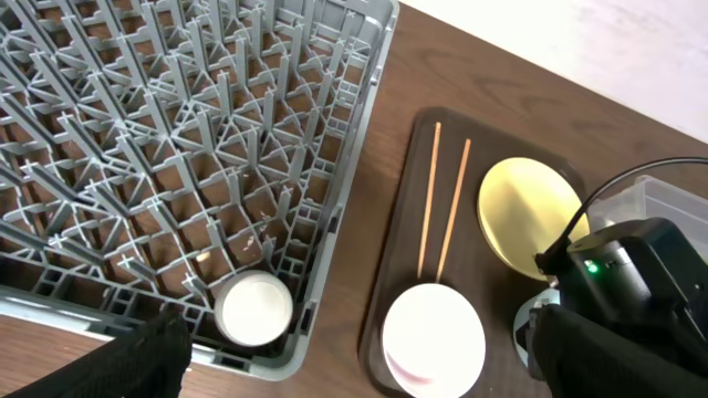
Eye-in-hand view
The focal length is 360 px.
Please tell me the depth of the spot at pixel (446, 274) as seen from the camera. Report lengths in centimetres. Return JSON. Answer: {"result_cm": 46.4}
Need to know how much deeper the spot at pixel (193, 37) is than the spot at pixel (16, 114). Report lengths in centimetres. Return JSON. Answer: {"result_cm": 8.8}
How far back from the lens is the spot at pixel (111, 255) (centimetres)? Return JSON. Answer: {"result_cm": 36.0}
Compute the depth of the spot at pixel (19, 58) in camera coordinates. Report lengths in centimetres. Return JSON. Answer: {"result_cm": 40.7}
